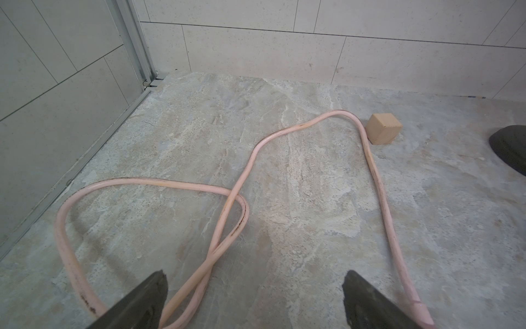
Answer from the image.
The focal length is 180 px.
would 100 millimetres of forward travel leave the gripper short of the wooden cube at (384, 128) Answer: Yep
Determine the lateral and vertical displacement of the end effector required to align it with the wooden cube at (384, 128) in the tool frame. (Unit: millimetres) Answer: Right 170 millimetres / up 28 millimetres
